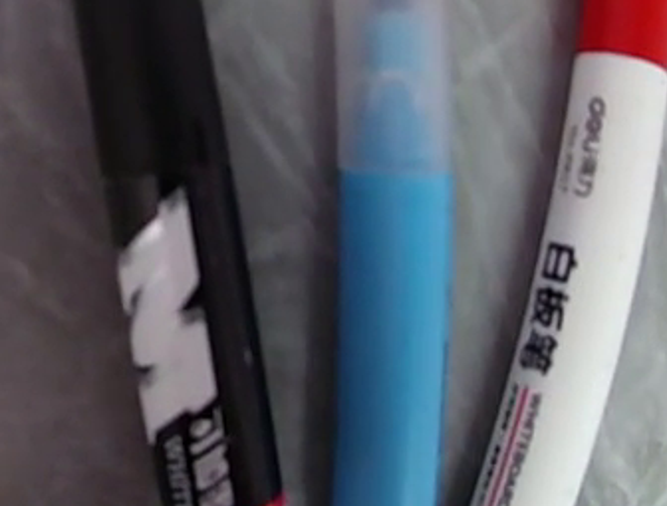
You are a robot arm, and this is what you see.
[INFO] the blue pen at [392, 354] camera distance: 10 cm.
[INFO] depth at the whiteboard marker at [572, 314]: 11 cm.
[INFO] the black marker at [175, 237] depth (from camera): 9 cm.
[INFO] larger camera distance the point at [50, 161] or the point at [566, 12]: The point at [566, 12].
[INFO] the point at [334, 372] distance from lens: 12 cm.
